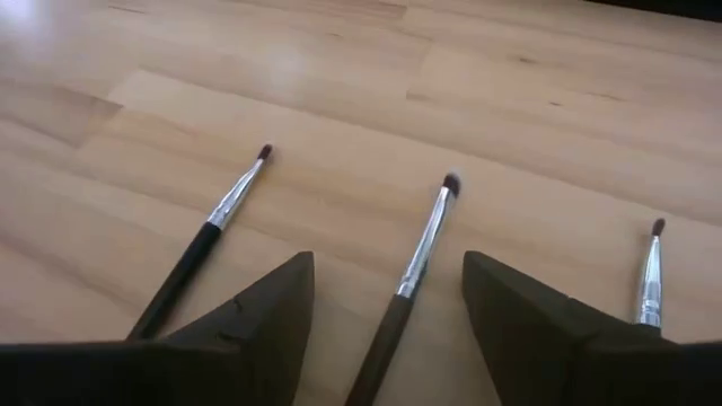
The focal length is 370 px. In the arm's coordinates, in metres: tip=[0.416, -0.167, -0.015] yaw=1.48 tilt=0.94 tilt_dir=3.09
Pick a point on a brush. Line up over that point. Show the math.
Brush: pixel (411, 272)
Going straight down, the gripper lands at: (393, 267)
Offset right in the picture ≈ 0.004 m
Offset up in the picture ≈ -0.003 m
Picture right, in the arm's axes = (cos(yaw), sin(yaw)) = (cos(1.48), sin(1.48)) = (0.091, 0.996)
Picture up, in the arm's axes = (-sin(yaw), cos(yaw)) = (-0.996, 0.091)
Move = offset right × picture right + offset up × picture up = 0.004 × (0.091, 0.996) + (-0.003) × (-0.996, 0.091) = (0.003, 0.004) m
Target = tip + move = (0.416, -0.167) + (0.003, 0.004) = (0.419, -0.163) m
Length of the move = √(0.003² + 0.004²) = 0.005 m
Lined up to begin with (within 0.02 m)? 0.005 < 0.02, so yes
